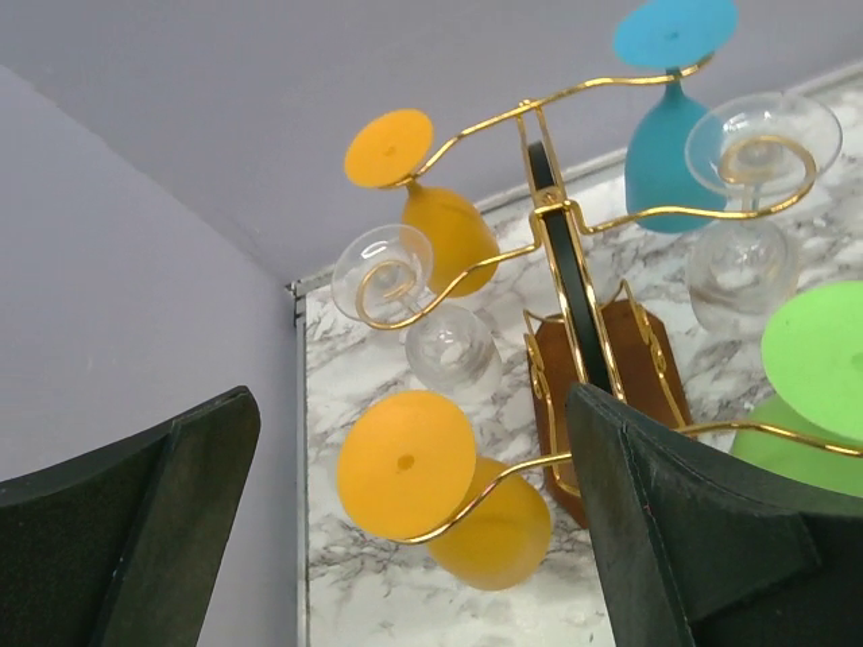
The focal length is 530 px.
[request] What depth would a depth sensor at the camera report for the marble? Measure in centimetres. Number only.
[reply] 51.7
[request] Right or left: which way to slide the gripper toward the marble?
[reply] left
